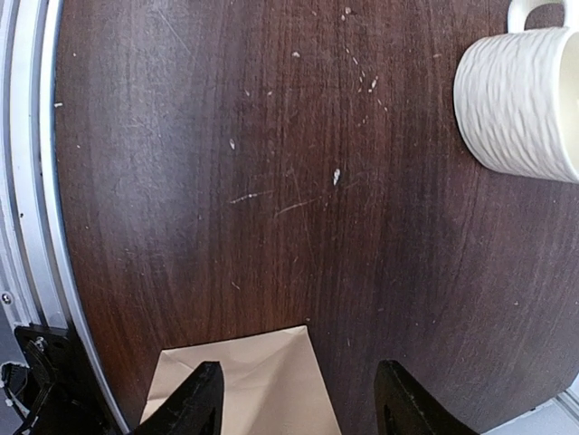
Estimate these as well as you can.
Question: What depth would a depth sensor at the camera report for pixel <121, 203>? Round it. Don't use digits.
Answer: seventeen centimetres

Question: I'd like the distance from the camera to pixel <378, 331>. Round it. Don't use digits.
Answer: twenty-two centimetres

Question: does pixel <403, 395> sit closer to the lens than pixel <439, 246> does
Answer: yes

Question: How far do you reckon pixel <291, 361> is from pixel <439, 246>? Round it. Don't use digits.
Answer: thirteen centimetres

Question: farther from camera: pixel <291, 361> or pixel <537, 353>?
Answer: pixel <537, 353>

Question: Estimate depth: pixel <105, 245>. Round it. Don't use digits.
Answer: seventeen centimetres

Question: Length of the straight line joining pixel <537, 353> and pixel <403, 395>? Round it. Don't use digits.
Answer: thirty-eight centimetres

